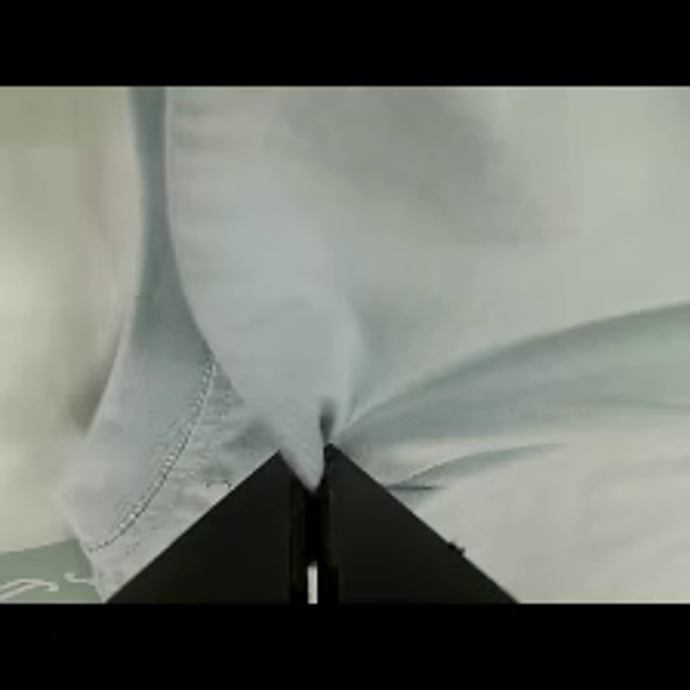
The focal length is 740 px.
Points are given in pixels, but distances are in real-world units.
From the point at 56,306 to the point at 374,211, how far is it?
0.079 meters

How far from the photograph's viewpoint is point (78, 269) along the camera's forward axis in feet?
0.562

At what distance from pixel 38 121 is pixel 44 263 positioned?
0.108 feet

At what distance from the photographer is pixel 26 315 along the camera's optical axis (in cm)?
17.5

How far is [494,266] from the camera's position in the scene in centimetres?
19.7

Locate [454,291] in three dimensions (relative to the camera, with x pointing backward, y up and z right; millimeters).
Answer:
(-198, 18, 36)

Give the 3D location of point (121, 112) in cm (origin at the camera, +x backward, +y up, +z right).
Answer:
(-15.3, 5.1, -4.1)

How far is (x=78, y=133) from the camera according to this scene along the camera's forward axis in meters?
0.154

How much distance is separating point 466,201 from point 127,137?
0.268 ft

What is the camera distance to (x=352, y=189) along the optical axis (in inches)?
6.90

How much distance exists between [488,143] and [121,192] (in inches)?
3.34

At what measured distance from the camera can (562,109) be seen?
174 millimetres

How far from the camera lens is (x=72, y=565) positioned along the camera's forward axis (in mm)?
225

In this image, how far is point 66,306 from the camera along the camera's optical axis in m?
0.177

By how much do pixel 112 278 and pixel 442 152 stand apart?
0.083 m

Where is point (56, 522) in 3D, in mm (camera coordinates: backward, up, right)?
(-216, -48, -77)

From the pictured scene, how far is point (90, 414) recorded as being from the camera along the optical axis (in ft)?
0.645
